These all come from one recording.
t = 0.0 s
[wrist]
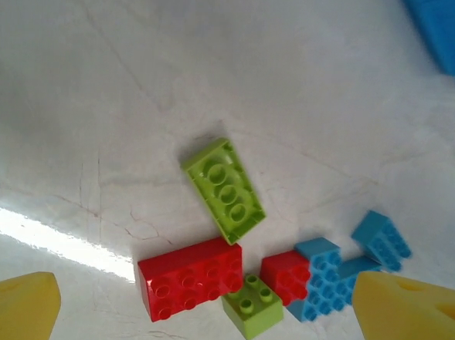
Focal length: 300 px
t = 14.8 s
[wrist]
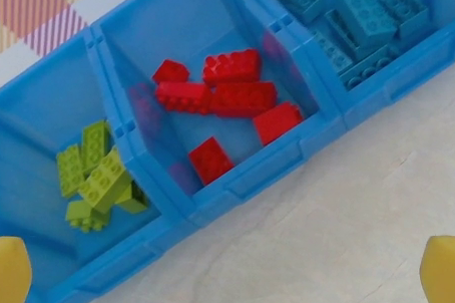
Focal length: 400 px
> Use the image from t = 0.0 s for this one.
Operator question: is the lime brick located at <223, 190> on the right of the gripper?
Yes
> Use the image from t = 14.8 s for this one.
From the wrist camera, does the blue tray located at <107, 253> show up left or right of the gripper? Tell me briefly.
Should be left.
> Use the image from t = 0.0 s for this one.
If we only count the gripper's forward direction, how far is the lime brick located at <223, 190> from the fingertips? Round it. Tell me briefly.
Around 9cm to go.
